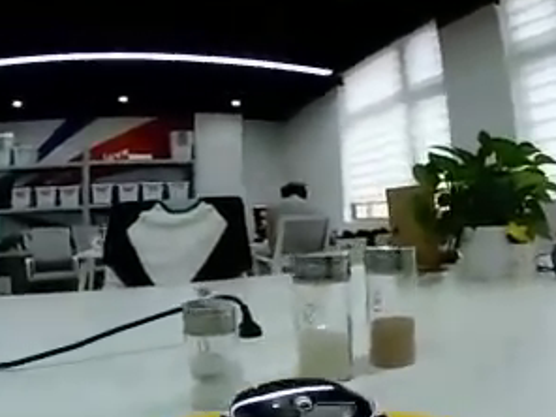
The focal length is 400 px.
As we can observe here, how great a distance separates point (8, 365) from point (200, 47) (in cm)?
429.1

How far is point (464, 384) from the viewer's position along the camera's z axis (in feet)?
0.995

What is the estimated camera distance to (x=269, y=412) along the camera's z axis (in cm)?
10.5

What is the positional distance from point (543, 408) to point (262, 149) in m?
5.555

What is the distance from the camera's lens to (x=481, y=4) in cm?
249.8

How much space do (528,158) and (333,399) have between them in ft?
3.102

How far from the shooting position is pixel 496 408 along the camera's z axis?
0.248 m

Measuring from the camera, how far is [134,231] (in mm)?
1206

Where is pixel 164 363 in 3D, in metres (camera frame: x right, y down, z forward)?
(-0.132, 0.173, 0.413)

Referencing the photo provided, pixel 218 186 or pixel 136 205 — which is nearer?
pixel 136 205

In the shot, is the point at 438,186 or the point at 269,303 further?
the point at 438,186

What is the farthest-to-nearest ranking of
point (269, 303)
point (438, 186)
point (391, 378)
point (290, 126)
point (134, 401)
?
point (290, 126)
point (438, 186)
point (269, 303)
point (391, 378)
point (134, 401)

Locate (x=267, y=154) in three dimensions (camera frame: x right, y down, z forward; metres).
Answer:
(-0.153, -0.773, 5.677)

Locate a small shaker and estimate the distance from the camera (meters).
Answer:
[209, 342], 0.296 meters

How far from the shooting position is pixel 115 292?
938 mm

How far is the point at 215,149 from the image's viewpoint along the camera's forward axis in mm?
5303

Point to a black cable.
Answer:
[47, 355]

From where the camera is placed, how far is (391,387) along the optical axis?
0.320 meters

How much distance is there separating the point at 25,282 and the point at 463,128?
509.9 cm

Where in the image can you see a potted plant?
(483,188)
